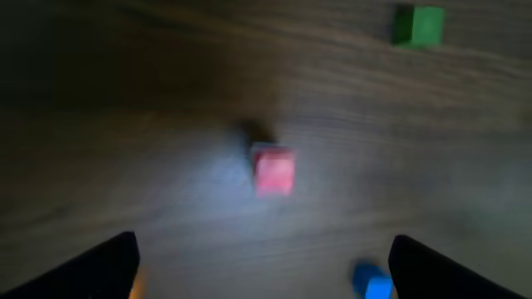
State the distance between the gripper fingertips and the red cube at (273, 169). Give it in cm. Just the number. 10.0
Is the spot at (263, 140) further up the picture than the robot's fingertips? yes
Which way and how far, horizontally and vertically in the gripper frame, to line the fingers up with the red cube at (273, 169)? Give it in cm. right: 0.3, then down: 2.5
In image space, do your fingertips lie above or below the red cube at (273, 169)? below
